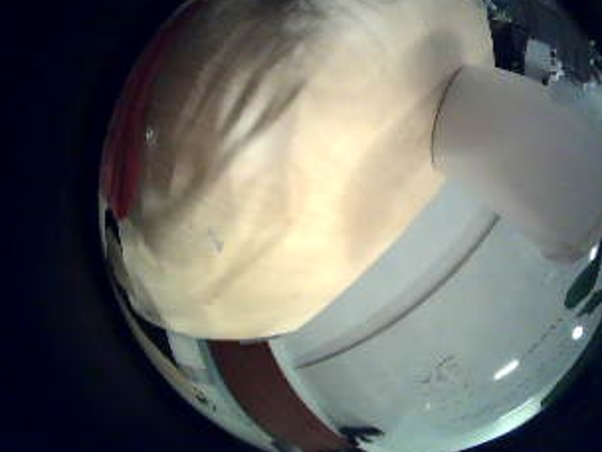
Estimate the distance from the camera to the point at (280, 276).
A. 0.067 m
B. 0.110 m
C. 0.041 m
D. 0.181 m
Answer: D. 0.181 m
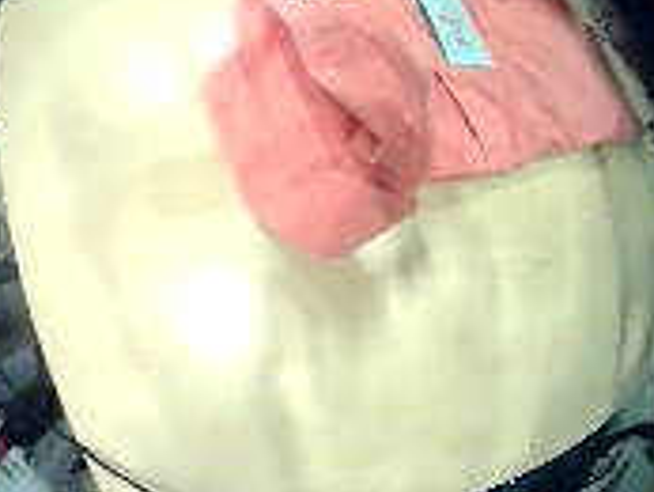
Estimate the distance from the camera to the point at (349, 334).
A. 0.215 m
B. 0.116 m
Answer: A. 0.215 m
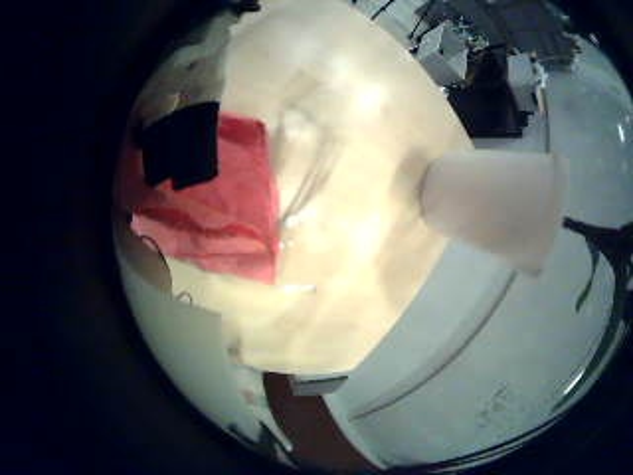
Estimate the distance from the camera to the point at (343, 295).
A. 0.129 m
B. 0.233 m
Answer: B. 0.233 m
